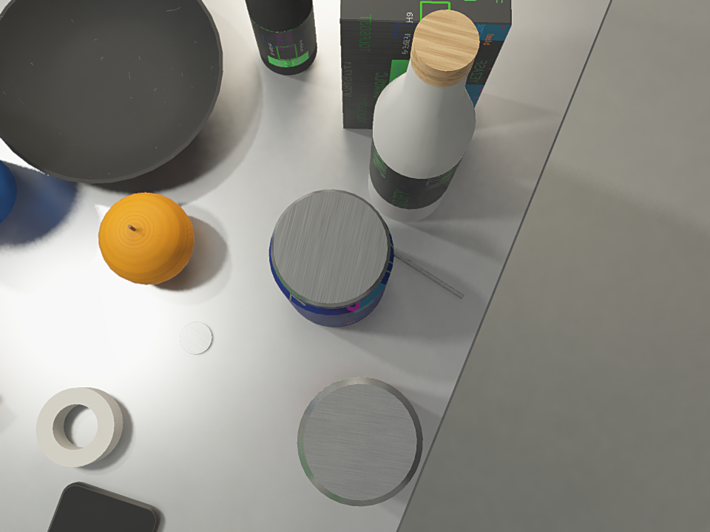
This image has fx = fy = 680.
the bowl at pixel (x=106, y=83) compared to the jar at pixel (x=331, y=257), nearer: The jar
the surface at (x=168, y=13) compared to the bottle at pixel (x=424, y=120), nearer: The bottle at pixel (x=424, y=120)
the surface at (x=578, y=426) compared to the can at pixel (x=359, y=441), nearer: The can at pixel (x=359, y=441)
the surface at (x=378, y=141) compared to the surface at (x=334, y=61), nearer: The surface at (x=378, y=141)
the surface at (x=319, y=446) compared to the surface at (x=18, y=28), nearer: The surface at (x=319, y=446)
